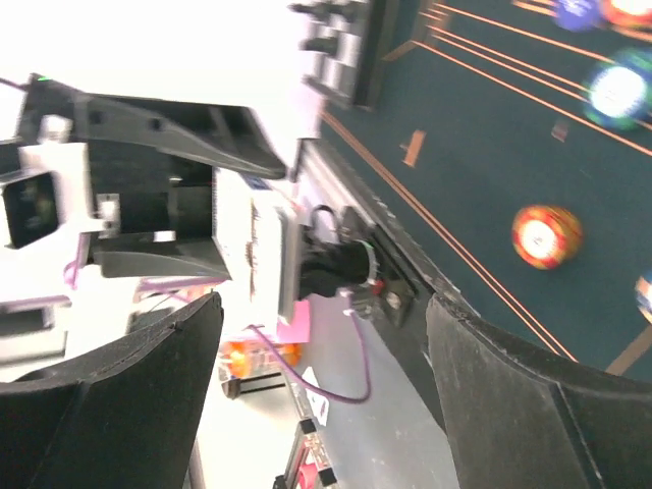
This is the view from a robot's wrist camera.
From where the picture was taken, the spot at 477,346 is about 3.8 inches away.
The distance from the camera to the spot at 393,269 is 20.3 inches.
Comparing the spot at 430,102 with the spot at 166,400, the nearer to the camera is the spot at 166,400.
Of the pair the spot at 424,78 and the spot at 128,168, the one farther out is the spot at 424,78.
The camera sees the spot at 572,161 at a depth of 11.6 inches.
